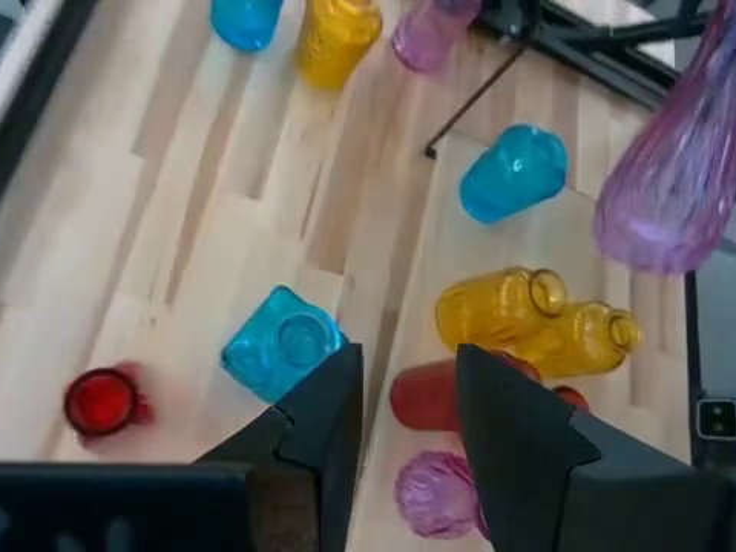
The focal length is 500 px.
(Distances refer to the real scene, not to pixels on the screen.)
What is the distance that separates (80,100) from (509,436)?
465 mm

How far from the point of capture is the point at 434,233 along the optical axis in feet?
1.510

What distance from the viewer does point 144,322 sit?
39.0cm

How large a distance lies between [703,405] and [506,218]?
0.332m

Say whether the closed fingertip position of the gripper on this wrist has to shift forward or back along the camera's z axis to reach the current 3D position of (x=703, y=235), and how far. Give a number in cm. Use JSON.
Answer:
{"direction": "forward", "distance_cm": 15.9}

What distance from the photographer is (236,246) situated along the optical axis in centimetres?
43.4

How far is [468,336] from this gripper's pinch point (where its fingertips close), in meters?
0.304

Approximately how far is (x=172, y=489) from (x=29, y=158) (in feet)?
1.475

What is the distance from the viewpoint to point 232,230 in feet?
1.431

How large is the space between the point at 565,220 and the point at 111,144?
17.38 inches

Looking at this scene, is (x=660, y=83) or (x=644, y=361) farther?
(x=660, y=83)

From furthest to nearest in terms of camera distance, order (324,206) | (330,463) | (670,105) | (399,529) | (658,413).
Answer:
(658,413) → (324,206) → (399,529) → (670,105) → (330,463)

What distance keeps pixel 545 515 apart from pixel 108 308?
0.389m

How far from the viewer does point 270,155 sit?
47.0 cm

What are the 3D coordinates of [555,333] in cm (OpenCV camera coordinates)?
(16.2, 5.0, 42.5)

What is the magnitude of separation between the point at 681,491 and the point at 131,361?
1.309 ft

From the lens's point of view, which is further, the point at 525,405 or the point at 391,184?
the point at 391,184

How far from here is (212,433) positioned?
1.267 feet

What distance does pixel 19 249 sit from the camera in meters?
0.370

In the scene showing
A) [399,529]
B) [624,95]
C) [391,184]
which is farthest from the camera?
[624,95]

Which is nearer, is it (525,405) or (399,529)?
(525,405)

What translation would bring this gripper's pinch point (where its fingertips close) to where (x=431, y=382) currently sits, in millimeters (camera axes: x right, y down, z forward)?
(34, 55, 238)

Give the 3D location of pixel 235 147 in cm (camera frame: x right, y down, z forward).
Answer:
(-12.2, -11.8, 45.8)

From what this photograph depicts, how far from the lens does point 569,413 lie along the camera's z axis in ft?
0.238

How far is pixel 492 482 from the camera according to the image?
8.3 centimetres

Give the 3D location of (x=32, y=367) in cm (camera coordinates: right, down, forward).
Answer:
(-24.0, 6.6, 35.4)

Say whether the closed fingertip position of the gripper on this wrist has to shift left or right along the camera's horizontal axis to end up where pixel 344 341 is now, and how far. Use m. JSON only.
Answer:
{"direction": "left", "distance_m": 0.026}
